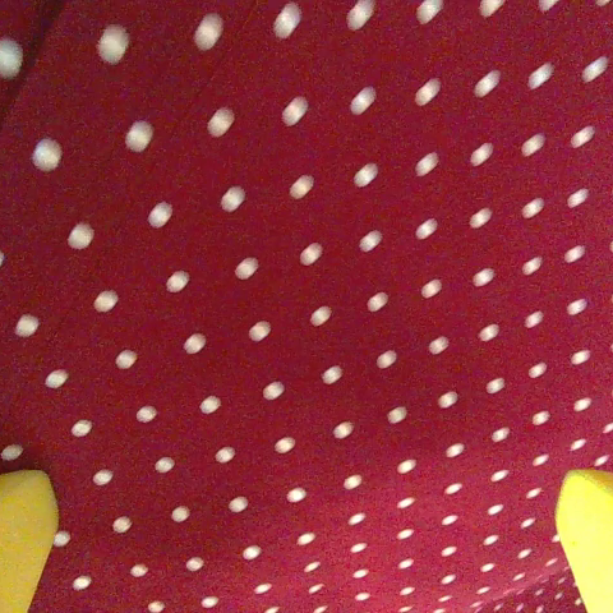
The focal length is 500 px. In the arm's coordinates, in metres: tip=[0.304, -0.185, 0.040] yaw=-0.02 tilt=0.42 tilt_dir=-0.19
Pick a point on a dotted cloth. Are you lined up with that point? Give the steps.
Dotted cloth: at (322, 294)
Spot straight below the gripper: (280, 451)
Offset right in the image ≈ 0.009 m
Offset up in the image ≈ 0.034 m
Image right, in the arm's axes = (cos(yaw), sin(yaw)) = (cos(-0.02), sin(-0.02)) = (1.000, -0.020)
Image up, in the arm's axes = (-sin(yaw), cos(yaw)) = (0.020, 1.000)
Move = offset right * image right + offset up * image up = 0.009 * (1.000, -0.020) + 0.034 * (0.020, 1.000) = (0.010, 0.034) m
Target = tip + move = (0.304, -0.185) + (0.010, 0.034) = (0.314, -0.151) m
Length of the move = sqrt(0.010^2 + 0.034^2) = 0.035 m
Lined up (within 0.02 m)? 0.035 >= 0.02, so no
